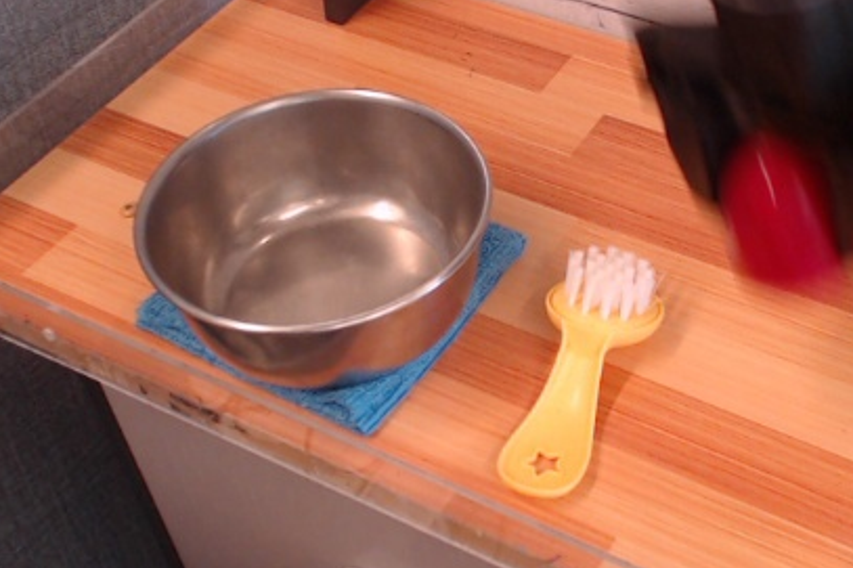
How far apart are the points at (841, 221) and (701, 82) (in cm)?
5.5
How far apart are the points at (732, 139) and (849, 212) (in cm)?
5.1
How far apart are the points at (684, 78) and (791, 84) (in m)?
0.045
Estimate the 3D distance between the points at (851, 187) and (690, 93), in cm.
5.4
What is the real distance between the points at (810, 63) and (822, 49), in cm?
0.6
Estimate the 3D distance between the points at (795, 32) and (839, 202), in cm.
5.8
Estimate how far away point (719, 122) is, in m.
0.372
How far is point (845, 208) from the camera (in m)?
0.347
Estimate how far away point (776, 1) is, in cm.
29.5
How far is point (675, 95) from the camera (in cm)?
36.1
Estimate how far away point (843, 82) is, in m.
0.332
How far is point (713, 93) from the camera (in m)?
0.363
